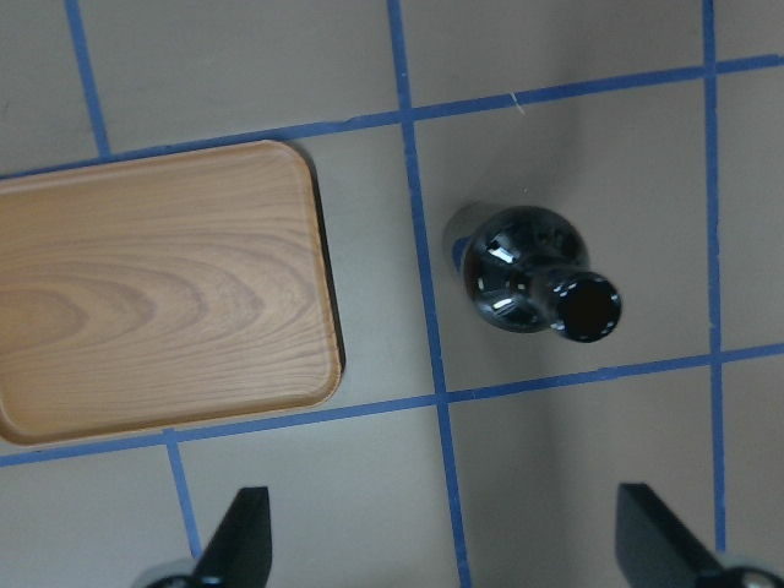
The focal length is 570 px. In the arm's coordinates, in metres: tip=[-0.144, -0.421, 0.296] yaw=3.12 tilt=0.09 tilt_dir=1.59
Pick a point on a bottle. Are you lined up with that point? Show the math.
Bottle: pixel (521, 263)
Going straight down, the gripper lands at: (409, 295)
Gap right in the picture ≈ 0.057 m
Gap up in the picture ≈ 0.045 m
Picture right, in the arm's axes = (cos(yaw), sin(yaw)) = (cos(3.12), sin(3.12)) = (-1.000, 0.022)
Picture up, in the arm's axes = (-sin(yaw), cos(yaw)) = (-0.022, -1.000)
Move = gap right * picture right + gap up * picture up = 0.057 * (-1.000, 0.022) + 0.045 * (-0.022, -1.000) = (-0.058, -0.044) m
Target = tip + move = (-0.144, -0.421) + (-0.058, -0.044) = (-0.202, -0.465) m
Length of the move = sqrt((-0.058)^2 + (-0.044)^2) = 0.073 m
Lined up (within 0.02 m)? 0.073 >= 0.02, so no
